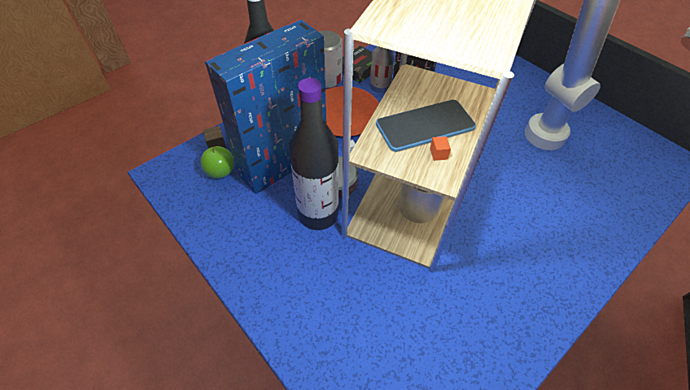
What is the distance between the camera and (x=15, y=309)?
4.439ft

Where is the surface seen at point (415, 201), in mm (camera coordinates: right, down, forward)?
(121, 11, 733)

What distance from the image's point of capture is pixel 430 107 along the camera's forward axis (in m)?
0.66

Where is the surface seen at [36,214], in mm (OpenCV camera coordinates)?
(-1138, 70, 1567)

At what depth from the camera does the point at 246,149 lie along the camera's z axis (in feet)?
2.38

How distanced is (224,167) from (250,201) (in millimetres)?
82

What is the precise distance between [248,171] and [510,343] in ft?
1.72

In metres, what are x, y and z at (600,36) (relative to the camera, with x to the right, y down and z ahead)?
(0.411, -0.254, 0.682)

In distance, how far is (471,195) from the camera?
0.83m

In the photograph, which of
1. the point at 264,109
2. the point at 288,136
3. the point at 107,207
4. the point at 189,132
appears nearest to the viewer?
the point at 264,109

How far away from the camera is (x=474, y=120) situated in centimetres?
65.4

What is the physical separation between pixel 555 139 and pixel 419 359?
21.16 inches

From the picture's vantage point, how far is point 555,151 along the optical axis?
35.47 inches

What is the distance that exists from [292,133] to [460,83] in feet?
1.01

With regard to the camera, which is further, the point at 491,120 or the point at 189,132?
the point at 189,132

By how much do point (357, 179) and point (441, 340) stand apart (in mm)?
329

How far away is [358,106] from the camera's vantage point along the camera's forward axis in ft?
3.19

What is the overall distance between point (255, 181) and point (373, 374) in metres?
0.40

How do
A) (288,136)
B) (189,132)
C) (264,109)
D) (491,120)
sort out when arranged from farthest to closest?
(189,132)
(288,136)
(264,109)
(491,120)

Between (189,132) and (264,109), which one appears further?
(189,132)

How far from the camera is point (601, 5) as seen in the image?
631 mm

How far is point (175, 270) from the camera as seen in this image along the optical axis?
56.64 inches
